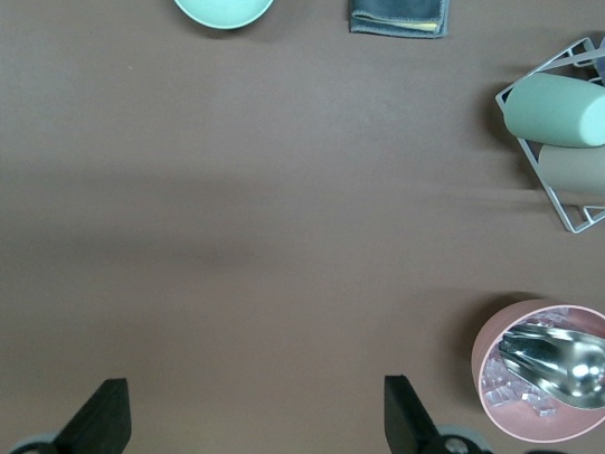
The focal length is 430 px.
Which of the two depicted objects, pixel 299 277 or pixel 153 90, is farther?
pixel 299 277

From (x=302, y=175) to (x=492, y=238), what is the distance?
0.28m

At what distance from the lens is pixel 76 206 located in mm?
583

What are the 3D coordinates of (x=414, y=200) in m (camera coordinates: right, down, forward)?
(0.154, -0.036, 0.603)

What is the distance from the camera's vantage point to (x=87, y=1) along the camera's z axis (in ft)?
1.74

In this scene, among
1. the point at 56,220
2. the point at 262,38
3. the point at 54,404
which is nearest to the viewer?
the point at 262,38

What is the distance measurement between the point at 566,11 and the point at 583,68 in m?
0.08

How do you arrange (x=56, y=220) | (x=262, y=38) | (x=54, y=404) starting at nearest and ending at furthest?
(x=262, y=38) → (x=56, y=220) → (x=54, y=404)

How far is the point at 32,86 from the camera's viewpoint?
0.55 metres

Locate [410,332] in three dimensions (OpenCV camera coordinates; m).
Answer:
(0.160, 0.156, 0.645)

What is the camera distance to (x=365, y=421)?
67.4 cm

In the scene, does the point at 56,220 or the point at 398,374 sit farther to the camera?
the point at 398,374

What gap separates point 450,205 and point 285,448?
1.479 ft

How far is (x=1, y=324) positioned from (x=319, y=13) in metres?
0.62

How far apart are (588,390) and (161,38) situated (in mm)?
719

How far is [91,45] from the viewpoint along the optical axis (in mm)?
541

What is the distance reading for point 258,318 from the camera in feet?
2.07

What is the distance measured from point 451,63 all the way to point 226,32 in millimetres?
293

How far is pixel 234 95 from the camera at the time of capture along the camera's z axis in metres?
0.56

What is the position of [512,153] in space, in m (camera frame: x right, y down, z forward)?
(0.285, -0.100, 0.595)

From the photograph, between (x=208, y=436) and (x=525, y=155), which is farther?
(x=208, y=436)

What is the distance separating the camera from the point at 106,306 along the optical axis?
0.62 meters

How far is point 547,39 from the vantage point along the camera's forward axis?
0.56m
